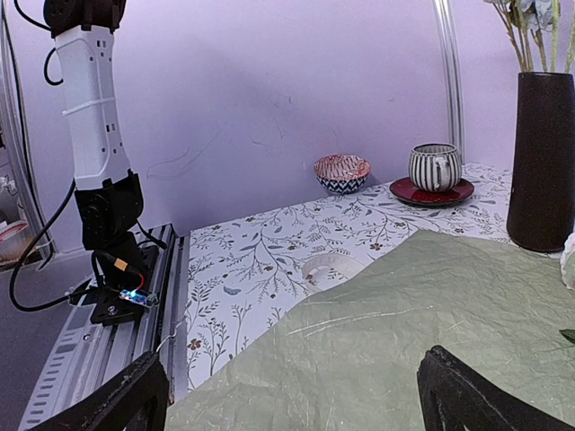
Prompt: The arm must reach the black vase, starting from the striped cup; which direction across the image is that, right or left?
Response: Right.

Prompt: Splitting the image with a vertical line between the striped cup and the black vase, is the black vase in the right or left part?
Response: Right.

